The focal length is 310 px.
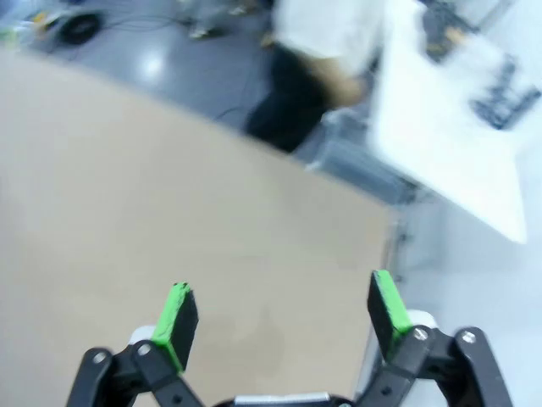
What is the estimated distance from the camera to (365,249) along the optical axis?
46.8 centimetres

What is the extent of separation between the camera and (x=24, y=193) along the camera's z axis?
424mm

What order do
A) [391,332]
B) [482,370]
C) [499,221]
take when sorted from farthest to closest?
[499,221]
[391,332]
[482,370]

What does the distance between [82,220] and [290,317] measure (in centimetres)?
34.6

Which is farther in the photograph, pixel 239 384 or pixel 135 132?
pixel 135 132

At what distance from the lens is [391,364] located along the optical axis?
0.074m

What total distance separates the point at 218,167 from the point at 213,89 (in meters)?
1.397

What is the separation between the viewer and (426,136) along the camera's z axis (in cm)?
54.3

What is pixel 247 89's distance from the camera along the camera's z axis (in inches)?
70.14

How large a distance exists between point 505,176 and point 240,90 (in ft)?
5.055

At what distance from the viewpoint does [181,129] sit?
1.765 ft

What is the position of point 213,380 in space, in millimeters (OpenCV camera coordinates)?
(-67, 215, 355)

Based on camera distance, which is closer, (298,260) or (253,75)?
(298,260)

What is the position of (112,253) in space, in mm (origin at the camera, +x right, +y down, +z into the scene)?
(-224, 60, 411)

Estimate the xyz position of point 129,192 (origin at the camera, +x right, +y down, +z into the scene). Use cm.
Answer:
(-21.8, -3.3, 46.4)

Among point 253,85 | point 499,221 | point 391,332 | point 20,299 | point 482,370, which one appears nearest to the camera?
point 482,370

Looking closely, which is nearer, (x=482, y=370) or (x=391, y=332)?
(x=482, y=370)

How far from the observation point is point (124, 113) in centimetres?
53.8

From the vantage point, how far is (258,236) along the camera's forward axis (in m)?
0.459

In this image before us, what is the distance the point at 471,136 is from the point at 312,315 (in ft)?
1.772

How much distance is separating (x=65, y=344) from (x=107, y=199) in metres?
0.233

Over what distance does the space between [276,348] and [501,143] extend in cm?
71.8

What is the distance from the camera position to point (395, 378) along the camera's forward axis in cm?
6.9
